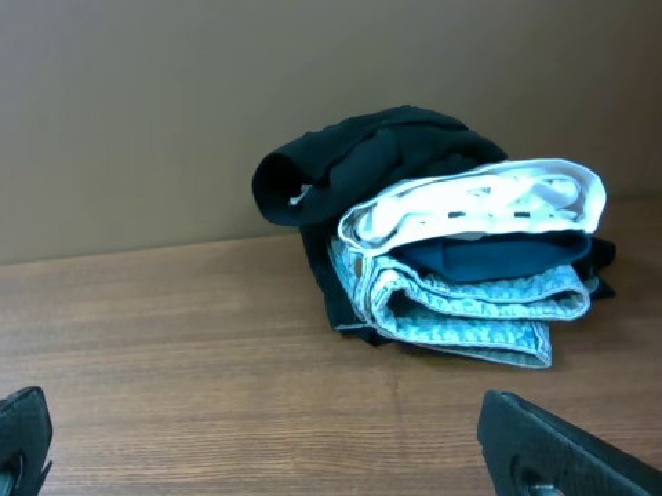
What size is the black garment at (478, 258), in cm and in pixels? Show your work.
Actual span: about 14.4 cm
Edge pixels: (405, 263), (588, 252)
Span in pixels = sqrt((588 - 405)^2 + (263 - 252)^2) = 183 px
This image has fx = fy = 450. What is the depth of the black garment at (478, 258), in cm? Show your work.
Distance = focal length * actual span / span in pixels = 450 * 14.4 / 183 = 35.4 cm
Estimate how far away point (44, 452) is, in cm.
9.3
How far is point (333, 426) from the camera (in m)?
0.319
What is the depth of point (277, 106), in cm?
54.9
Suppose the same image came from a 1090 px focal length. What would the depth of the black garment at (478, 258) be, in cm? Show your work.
Distance = focal length * actual span / span in pixels = 1090 * 14.4 / 183 = 85.8 cm
